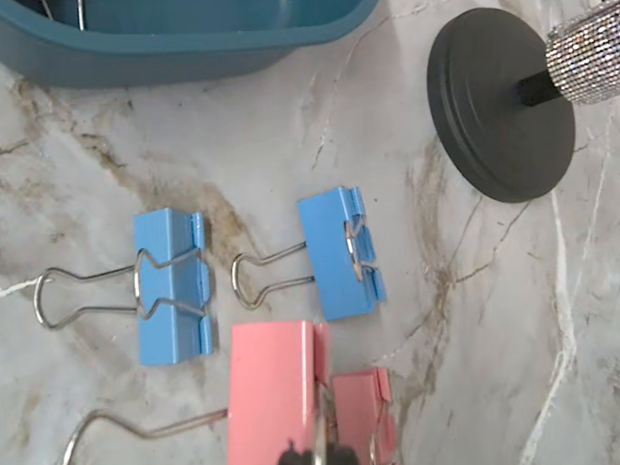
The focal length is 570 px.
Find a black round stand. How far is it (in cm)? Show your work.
Location: (503, 107)
Edge pixels: (459, 15), (537, 197)
Size in pixels = sqrt((537 - 459)^2 + (197 - 15)^2) = 198 px
Actual size: about 10.8 cm
Depth = focal length * actual size / size in pixels = 570 * 10.8 / 198 = 31.1 cm
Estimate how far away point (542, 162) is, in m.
0.329
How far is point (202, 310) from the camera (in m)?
0.215
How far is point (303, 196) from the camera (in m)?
0.261
